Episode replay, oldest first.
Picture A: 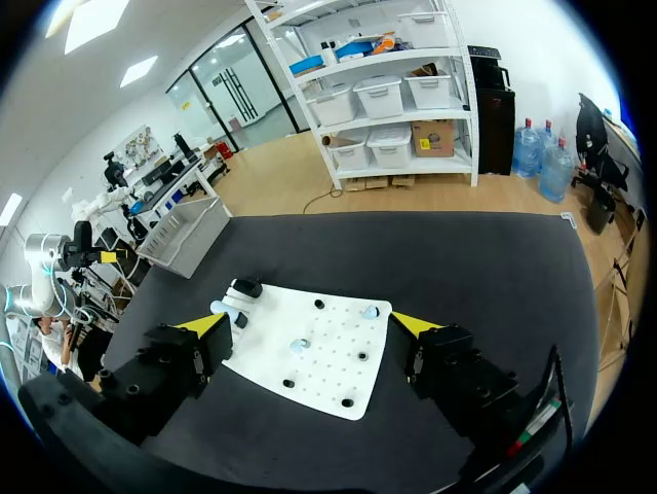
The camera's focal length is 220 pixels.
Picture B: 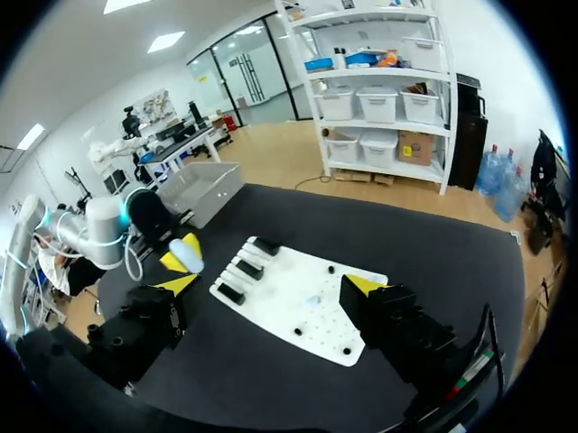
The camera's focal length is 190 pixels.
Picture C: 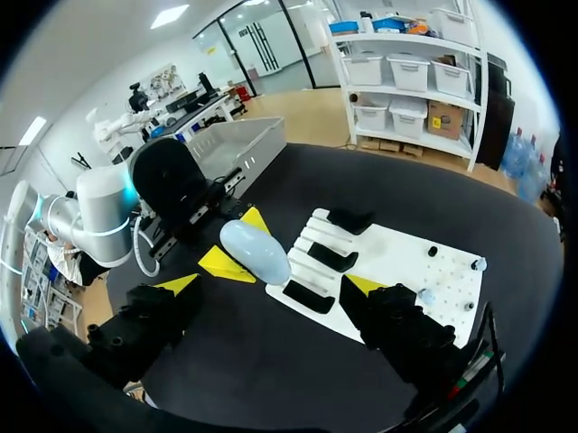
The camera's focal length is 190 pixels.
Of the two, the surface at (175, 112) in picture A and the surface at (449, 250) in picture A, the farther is the surface at (175, 112) in picture A.
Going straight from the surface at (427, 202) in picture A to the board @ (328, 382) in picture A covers 1.45 m.
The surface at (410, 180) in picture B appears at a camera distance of 1.43 m.
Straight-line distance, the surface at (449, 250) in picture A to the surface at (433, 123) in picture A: 1.36 m.
